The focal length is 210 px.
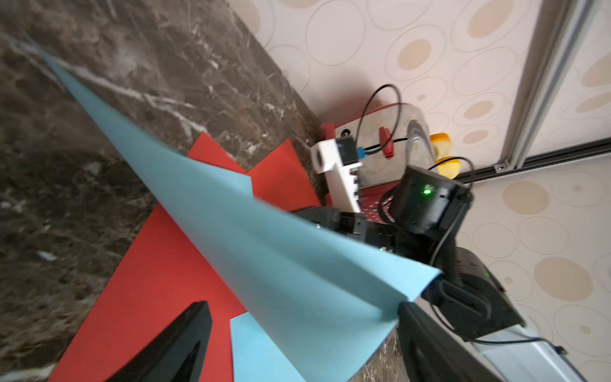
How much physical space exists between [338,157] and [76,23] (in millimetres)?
218

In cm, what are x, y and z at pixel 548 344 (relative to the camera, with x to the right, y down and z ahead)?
(22.6, 13.3, 19.6)

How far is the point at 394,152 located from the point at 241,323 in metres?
0.310

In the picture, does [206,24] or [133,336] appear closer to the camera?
[133,336]

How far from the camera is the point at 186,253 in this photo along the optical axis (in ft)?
0.545

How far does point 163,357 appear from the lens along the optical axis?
0.213 ft

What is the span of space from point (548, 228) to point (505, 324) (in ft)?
2.256

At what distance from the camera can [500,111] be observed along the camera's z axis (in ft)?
1.709

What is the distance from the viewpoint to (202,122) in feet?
0.677

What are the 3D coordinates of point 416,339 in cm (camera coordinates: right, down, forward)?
(4.1, 5.1, 7.8)

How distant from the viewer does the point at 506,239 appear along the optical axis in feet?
2.180

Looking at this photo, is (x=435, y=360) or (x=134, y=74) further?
(x=134, y=74)

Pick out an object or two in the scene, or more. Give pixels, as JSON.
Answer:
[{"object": "lifted blue sheet", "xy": [281, 258]}]

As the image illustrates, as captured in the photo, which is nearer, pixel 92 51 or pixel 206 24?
pixel 92 51

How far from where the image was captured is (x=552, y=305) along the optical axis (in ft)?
1.870

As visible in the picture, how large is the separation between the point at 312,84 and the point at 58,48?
0.377 meters

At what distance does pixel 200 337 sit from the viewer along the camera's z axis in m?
0.087

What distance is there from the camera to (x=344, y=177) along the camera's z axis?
23.0cm
